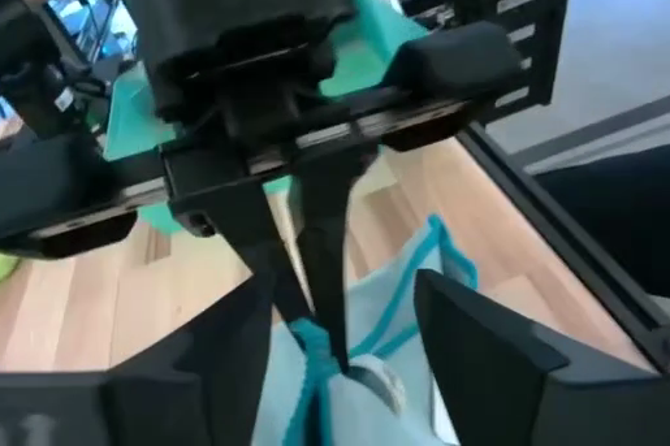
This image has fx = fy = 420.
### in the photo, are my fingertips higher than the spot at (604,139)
No.

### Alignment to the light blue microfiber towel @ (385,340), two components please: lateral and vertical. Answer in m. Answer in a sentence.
I'd say 0.03 meters right and 0.08 meters down.

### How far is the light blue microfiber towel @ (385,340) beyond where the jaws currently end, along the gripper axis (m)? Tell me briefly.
Around 0.09 meters to go.

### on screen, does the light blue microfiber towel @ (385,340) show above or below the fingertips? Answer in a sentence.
The light blue microfiber towel @ (385,340) appears below the fingertips in the image.

